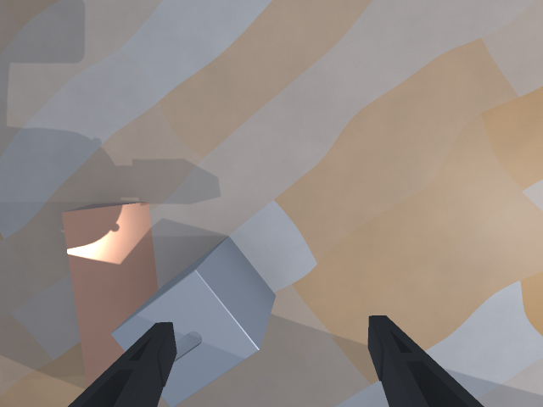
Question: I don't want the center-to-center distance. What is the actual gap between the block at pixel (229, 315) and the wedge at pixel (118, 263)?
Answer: 0.5 cm.

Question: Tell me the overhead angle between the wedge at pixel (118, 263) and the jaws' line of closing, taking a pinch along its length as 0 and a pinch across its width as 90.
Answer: 89 degrees.

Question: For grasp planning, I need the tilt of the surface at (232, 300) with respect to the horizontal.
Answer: 90 degrees.

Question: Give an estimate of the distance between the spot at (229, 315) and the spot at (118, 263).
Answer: 11.5 cm.

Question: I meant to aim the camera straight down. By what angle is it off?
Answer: 12 degrees.

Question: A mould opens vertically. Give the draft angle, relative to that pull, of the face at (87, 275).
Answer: 53 degrees.

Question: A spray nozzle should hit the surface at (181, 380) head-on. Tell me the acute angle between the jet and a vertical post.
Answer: 0 degrees.

